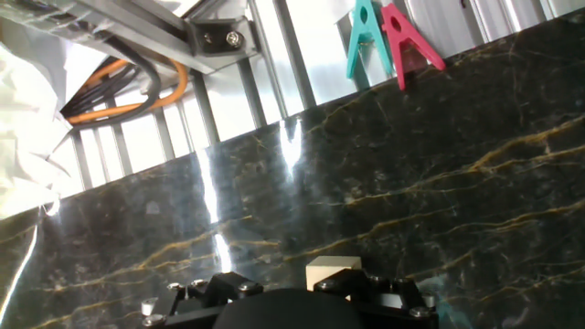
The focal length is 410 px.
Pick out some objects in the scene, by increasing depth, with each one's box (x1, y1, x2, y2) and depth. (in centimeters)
- pink plastic clothespin: [381, 4, 446, 90], 28.2 cm
- teal plastic clothespin: [346, 0, 392, 79], 29.0 cm
- white plastic bag: [0, 44, 71, 218], 32.9 cm

